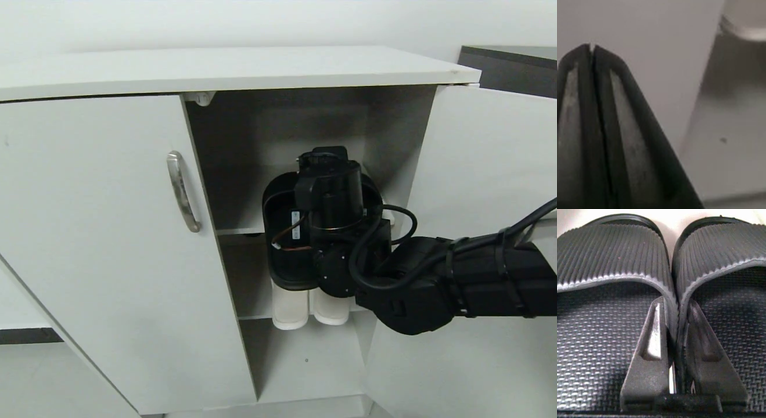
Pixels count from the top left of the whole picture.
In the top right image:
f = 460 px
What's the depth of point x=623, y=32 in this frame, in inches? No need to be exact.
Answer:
Approx. 15 in
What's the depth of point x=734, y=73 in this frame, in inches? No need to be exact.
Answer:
Approx. 32 in
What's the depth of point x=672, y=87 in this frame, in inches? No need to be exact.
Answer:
Approx. 17 in
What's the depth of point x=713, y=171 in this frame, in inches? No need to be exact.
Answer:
Approx. 27 in
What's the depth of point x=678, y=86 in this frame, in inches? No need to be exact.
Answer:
Approx. 18 in
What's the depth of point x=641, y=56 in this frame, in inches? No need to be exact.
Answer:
Approx. 16 in
